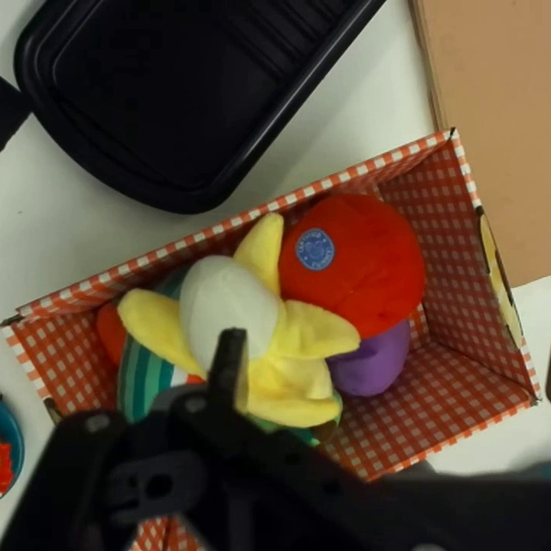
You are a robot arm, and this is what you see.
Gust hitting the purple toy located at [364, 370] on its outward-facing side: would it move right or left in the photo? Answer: left
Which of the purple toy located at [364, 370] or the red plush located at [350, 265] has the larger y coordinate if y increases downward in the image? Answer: the purple toy
